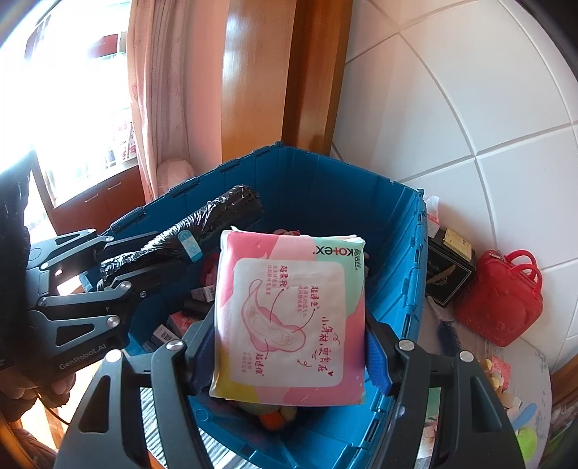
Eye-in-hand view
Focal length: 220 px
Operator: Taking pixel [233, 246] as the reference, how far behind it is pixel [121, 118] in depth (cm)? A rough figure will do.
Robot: 82cm
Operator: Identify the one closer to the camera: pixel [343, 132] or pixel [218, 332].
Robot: pixel [218, 332]
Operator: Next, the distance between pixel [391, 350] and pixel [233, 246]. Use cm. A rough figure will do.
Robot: 8cm
